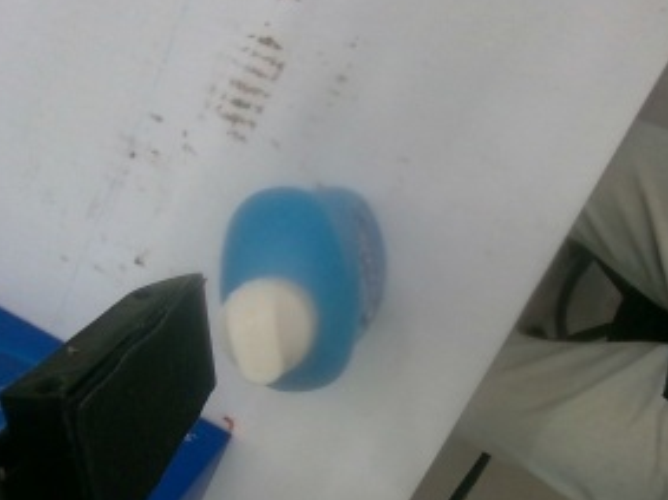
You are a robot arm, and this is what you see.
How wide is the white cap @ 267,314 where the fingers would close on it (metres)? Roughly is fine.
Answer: 0.03 metres
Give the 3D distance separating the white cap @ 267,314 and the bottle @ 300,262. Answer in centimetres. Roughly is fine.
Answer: 3 centimetres
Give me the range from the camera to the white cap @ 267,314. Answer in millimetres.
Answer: 168 millimetres
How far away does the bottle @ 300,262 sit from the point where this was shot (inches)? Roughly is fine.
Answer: 8 inches
